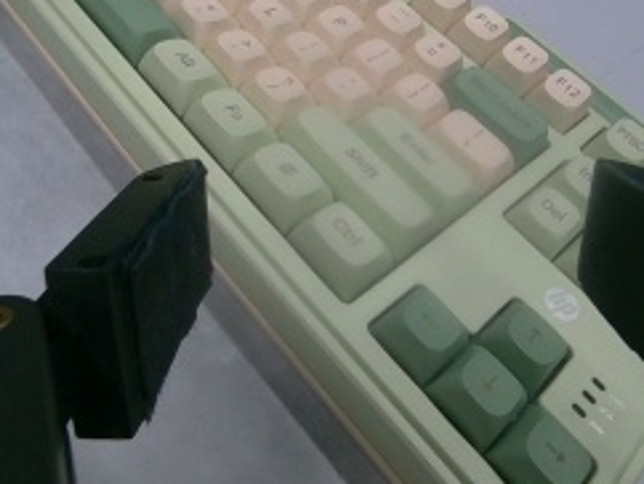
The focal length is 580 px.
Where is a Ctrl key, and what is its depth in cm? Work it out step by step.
Pixel: (333, 240)
Edges: (313, 216), (371, 282)
Span in the image = √((371 − 313)² + (282 − 216)²) = 88 px
True span ≈ 2.2 cm
Distance from the camera = focal length × true span ÷ span in the image = 580 × 2.2 ÷ 88 = 14.5 cm
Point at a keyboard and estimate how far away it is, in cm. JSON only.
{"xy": [262, 43], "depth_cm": 18.6}
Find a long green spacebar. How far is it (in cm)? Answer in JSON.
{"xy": [113, 1], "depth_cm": 17.5}
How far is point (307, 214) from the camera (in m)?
0.149
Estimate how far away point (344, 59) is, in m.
0.190
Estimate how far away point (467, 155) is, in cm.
17.3
